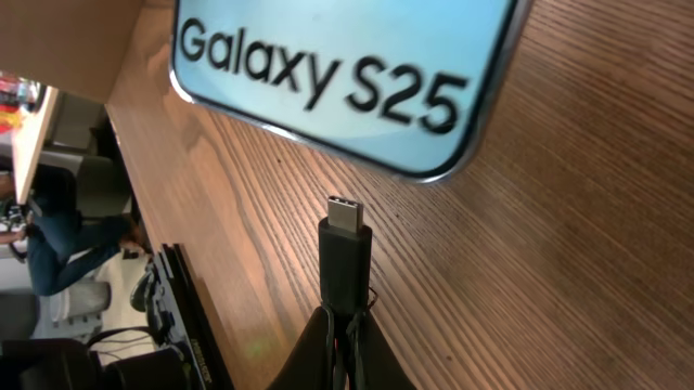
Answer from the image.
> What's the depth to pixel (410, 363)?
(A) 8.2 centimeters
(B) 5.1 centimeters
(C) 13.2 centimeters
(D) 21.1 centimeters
(D) 21.1 centimeters
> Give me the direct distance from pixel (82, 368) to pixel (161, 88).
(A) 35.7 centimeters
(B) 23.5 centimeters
(A) 35.7 centimeters
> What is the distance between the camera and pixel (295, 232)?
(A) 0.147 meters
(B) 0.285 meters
(B) 0.285 meters
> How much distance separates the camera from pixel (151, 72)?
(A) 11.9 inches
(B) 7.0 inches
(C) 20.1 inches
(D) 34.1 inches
(C) 20.1 inches
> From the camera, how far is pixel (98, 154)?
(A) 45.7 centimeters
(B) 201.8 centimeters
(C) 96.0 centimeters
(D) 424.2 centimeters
(B) 201.8 centimeters
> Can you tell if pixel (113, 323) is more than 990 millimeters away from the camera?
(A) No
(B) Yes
(B) Yes
